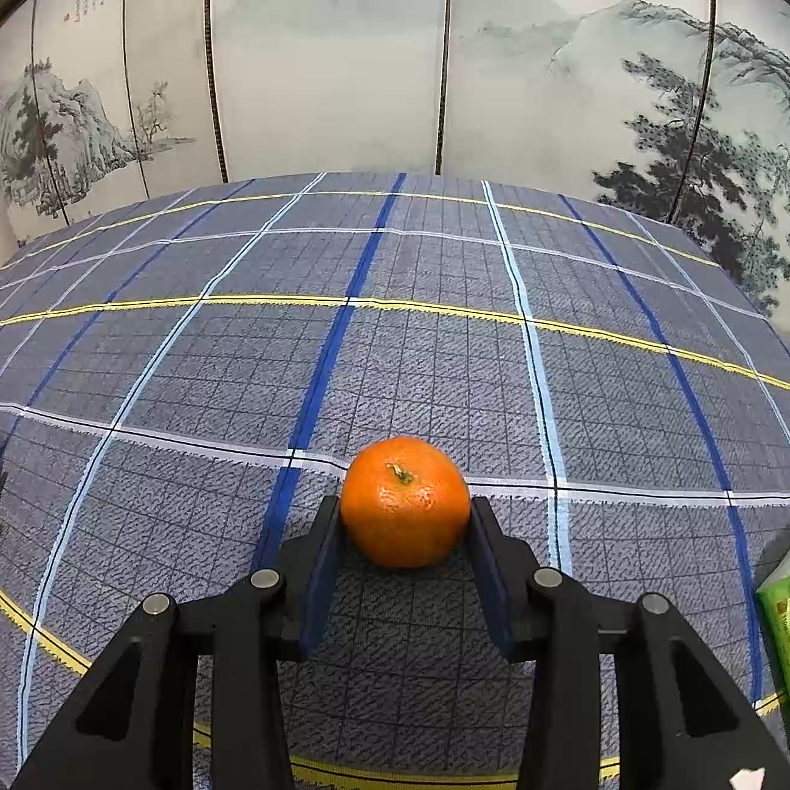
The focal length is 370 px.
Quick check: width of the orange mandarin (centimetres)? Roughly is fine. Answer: 4 centimetres
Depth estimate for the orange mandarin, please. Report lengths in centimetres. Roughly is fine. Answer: 10 centimetres
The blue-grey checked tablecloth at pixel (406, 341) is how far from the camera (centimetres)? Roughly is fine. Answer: 19 centimetres
